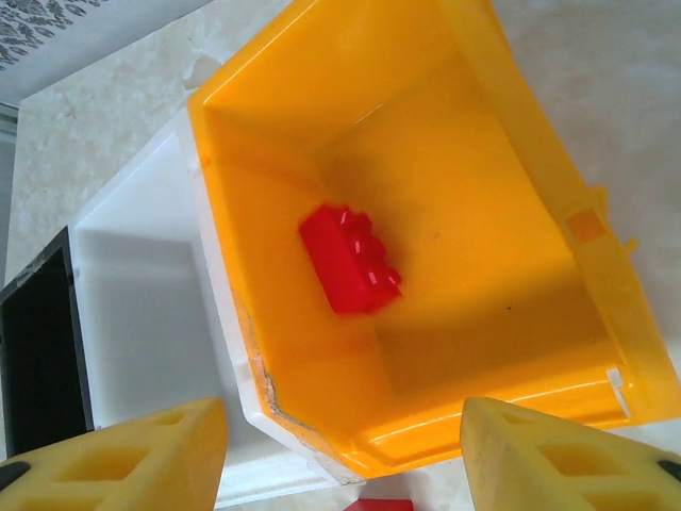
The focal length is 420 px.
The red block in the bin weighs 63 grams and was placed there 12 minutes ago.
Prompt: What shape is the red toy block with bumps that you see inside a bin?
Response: It is a rectangular block with rounded studs along one side.

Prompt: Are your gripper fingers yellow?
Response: Yes, they are.

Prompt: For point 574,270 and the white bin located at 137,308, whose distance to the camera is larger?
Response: The white bin located at 137,308, I'd say.

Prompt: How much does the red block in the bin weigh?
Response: The red block weighs 63 grams.

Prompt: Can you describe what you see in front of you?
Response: I see several open bins side by side on a pale, mottled surface, with a red studded block lying in one of them. Two yellow gripper fingers reach in from the bottom corners, and part of another red object shows between them.

